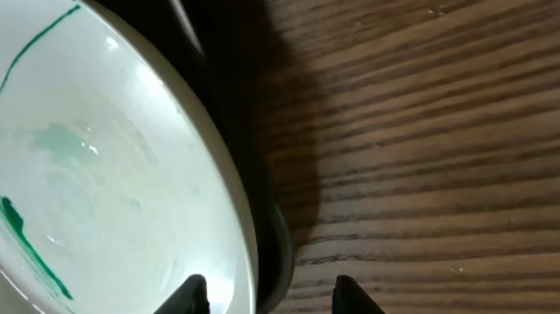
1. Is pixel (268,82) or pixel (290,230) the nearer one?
Pixel (268,82) is closer.
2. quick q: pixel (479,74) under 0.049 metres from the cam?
no
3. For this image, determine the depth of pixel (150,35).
Pixel (150,35) sits about 0.128 metres away.
